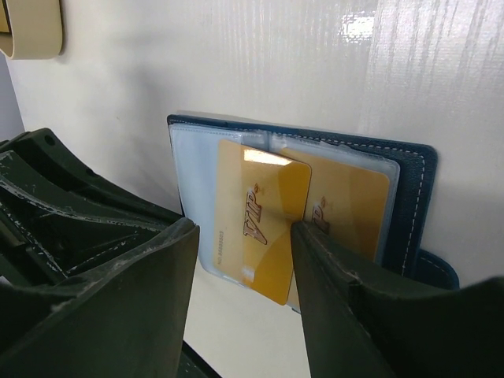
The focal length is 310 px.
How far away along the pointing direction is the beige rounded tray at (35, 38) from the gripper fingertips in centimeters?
19.8
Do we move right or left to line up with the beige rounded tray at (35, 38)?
left
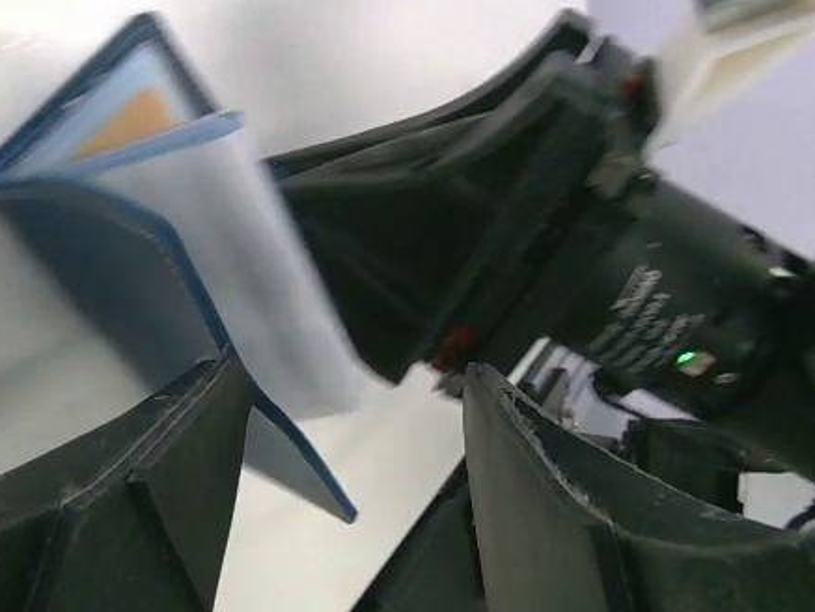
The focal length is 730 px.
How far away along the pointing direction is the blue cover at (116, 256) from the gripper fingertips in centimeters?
4.0
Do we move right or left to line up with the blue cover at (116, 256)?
left
